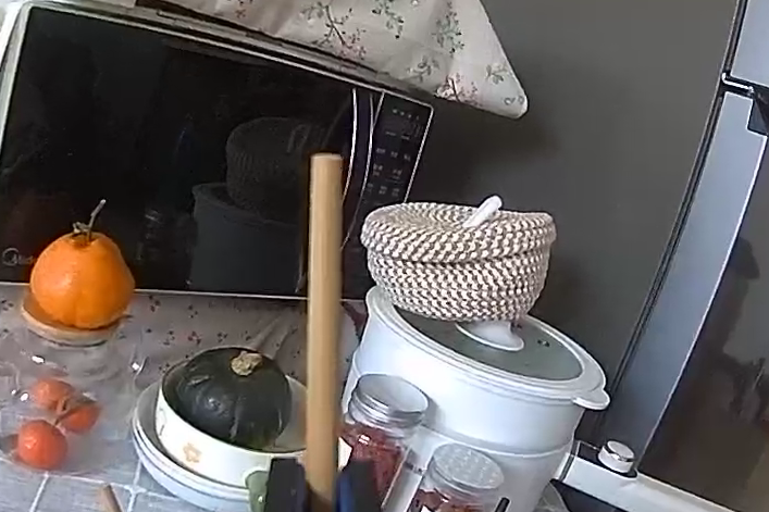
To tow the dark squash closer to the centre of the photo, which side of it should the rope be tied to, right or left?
Right.
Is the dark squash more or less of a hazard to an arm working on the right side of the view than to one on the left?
Less.
